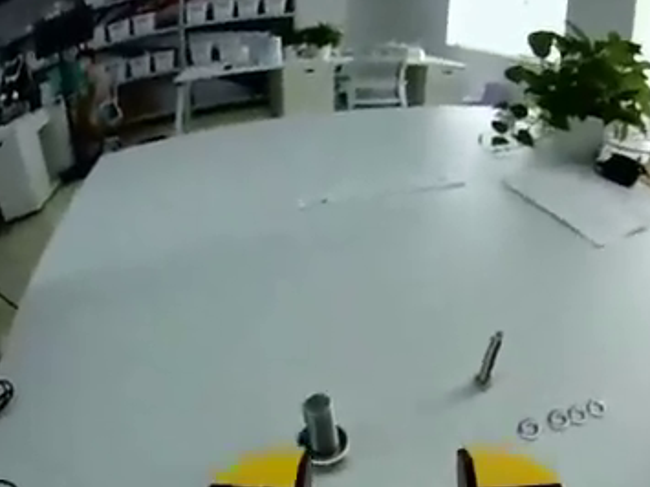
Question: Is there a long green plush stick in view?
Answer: No

Question: Depth estimate for the bare threaded stud, please.
Answer: 281 mm

Question: Does this frame include the white table?
Answer: Yes

